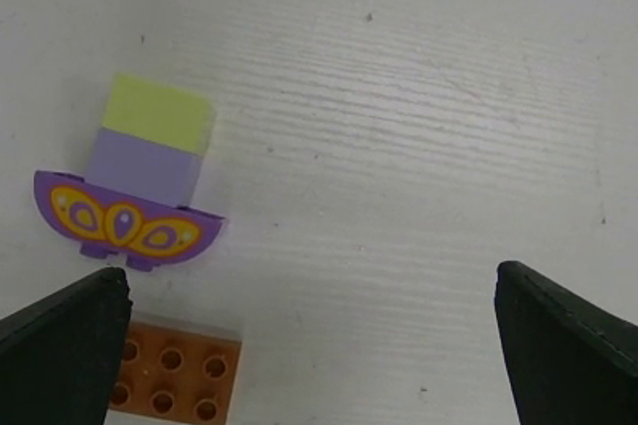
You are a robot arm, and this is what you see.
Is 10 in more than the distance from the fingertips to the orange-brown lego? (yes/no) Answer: yes
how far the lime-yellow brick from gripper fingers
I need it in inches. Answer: 3.7 in
